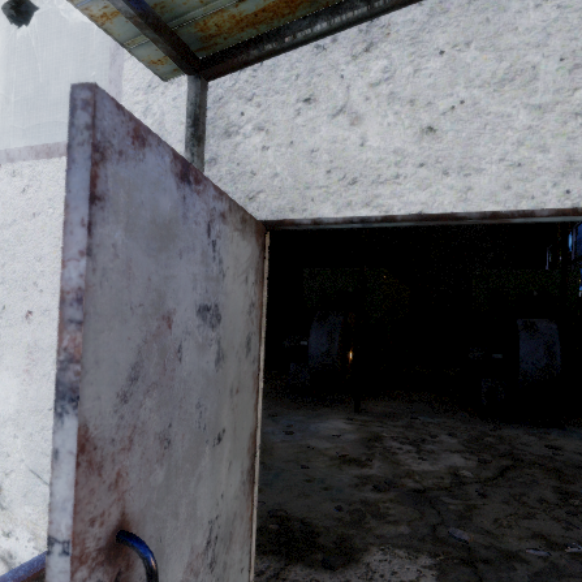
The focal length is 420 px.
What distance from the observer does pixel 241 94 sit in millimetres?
2029

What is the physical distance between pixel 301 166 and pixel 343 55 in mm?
497

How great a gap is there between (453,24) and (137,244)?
5.14ft

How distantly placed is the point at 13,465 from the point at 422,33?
3040 mm

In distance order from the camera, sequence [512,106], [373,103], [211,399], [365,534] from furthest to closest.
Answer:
[365,534]
[373,103]
[512,106]
[211,399]

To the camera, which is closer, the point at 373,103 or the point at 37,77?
the point at 373,103

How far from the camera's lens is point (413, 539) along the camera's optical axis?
324 cm

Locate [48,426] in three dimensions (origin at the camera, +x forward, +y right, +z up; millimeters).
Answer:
(2334, -1347, -763)

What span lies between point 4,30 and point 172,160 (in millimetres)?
9964

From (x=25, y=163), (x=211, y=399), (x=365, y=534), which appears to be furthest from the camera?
(x=365, y=534)

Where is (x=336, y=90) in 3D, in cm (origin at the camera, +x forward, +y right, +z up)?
(185, 20, 86)

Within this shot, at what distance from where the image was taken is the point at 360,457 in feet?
17.1

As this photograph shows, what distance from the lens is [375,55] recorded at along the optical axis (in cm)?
180

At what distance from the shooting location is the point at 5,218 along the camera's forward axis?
257 centimetres

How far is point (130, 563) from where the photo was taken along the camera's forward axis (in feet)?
3.00

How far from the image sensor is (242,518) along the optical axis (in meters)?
1.71

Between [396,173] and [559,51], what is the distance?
0.70 metres

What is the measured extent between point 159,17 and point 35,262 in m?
1.50

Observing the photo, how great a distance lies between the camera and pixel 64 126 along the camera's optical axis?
1247 cm

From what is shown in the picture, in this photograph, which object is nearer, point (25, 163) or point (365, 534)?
point (25, 163)

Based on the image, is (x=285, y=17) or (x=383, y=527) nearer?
(x=285, y=17)

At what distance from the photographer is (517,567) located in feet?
9.51

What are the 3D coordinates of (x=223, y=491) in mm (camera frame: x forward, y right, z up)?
(1478, -244, -730)
